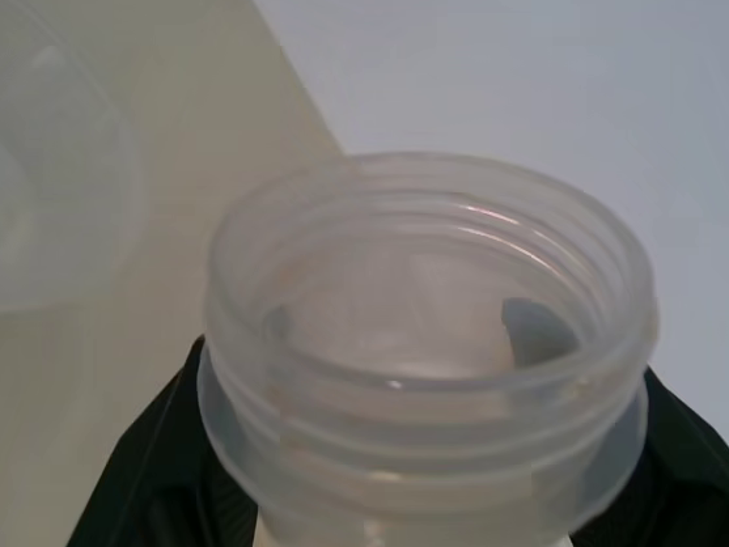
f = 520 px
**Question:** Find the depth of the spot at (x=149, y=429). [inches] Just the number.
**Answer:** 2.6

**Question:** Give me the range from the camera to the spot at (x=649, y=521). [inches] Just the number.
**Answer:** 2.6

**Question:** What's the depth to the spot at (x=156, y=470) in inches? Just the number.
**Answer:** 2.3

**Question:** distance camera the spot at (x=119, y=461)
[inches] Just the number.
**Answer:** 2.5

